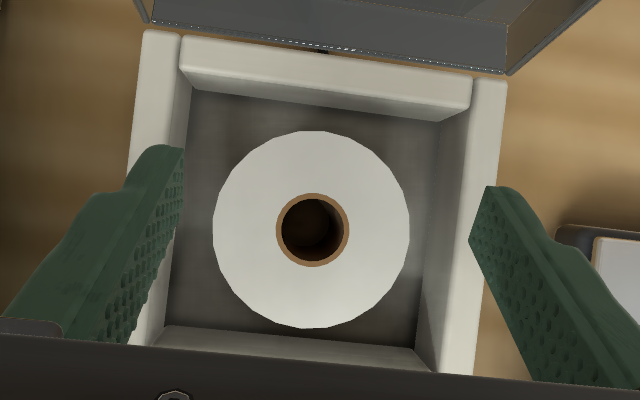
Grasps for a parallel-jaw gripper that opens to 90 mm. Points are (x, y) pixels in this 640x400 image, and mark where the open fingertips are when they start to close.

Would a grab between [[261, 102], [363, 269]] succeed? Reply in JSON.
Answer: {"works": false, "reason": "finger_hits_object"}

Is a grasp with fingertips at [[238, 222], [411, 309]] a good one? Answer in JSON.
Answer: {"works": false, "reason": "finger_hits_object"}

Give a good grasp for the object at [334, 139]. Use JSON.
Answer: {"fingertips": [[226, 159], [410, 226]]}

